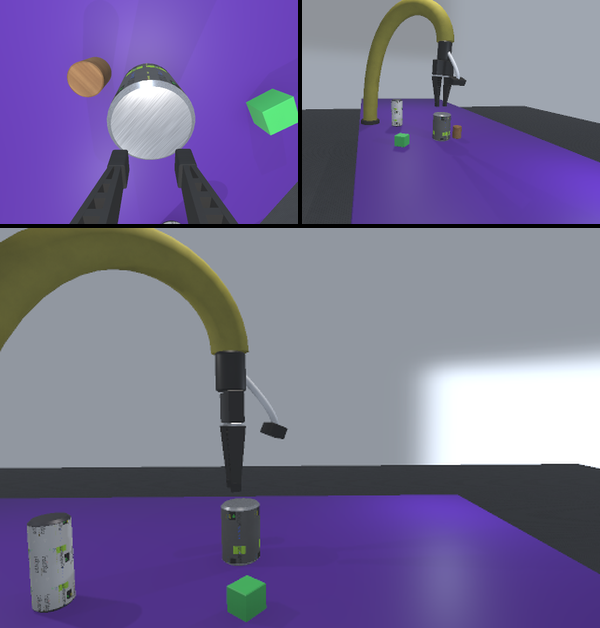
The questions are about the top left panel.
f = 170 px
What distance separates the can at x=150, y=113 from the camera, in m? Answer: 0.136 meters.
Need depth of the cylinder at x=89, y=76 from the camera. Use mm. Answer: 181 millimeters.
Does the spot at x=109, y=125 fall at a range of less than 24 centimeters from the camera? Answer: Yes.
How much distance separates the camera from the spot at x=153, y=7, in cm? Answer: 20.3 centimeters.
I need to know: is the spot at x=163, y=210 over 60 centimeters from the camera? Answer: No.
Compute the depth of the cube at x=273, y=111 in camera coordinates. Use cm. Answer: 21.7 centimeters.
